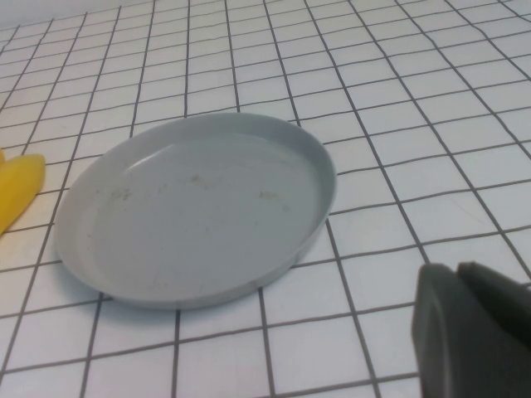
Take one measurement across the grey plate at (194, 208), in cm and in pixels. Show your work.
Real span: about 18.8 cm
Edge pixels: (56, 250), (336, 175)
Apparent span = sqrt((336 - 56)^2 + (250 - 175)^2) = 290 px
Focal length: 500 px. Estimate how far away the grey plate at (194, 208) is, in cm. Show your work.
Distance = focal length * real span / apparent span = 500 * 18.8 / 290 = 32.4 cm
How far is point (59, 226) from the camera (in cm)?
33.7
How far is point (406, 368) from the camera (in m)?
0.244
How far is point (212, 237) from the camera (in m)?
0.329
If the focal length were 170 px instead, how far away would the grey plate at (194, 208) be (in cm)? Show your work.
Distance = focal length * real span / apparent span = 170 * 18.8 / 290 = 11.0 cm
